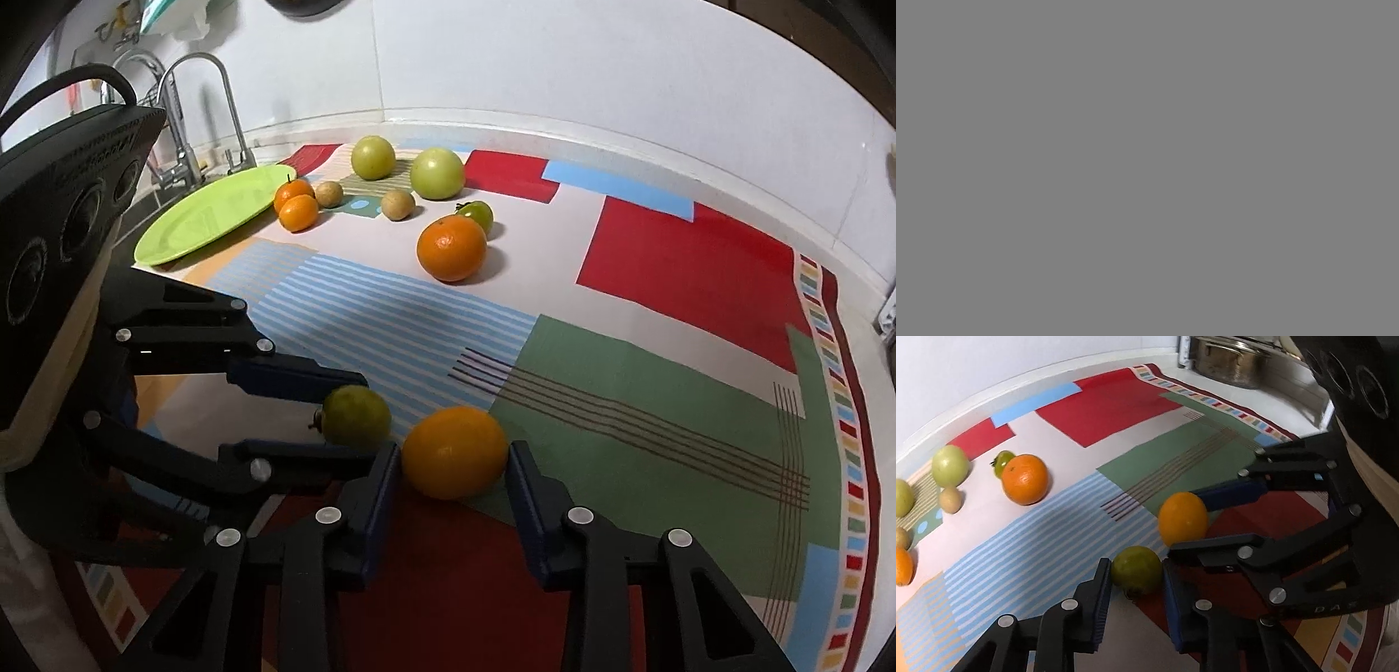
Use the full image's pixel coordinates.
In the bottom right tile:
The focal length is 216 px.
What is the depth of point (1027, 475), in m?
0.15
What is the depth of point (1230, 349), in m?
0.35
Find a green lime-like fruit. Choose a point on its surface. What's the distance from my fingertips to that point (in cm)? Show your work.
Where the fingertips would meet: at (1135, 566), depth: about 13.1 cm
Green lime-like fruit: at (1137, 575), depth: about 10.5 cm
Forward = object depth - fingertip depth = 10.5 - 13.1 = -2.6 cm
Right of the fingertips: about 0.1 cm
Down from the fingertips: about -0.2 cm
Distance = sqrt(forward^2 + right^2 + down^2) = sqrt((-2.6)^2 + 0.1^2 + (-0.2)^2) = 2.6 cm
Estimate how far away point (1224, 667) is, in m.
0.05
